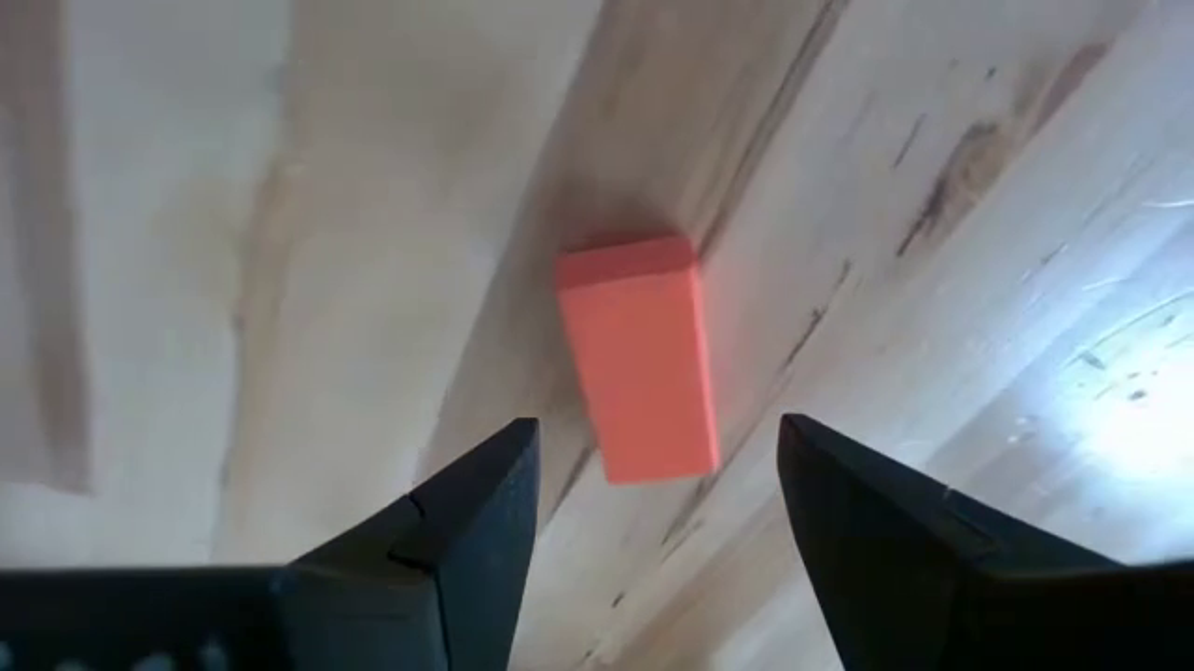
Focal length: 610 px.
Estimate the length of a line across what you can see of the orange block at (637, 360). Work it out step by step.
Real size ≈ 2.9 cm
Edges: (577, 368), (705, 353)
Apparent size = √((705 − 577)² + (368 − 353)²) = 129 px
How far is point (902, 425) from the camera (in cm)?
16.8
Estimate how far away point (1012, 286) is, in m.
0.141
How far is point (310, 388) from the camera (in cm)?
16.3
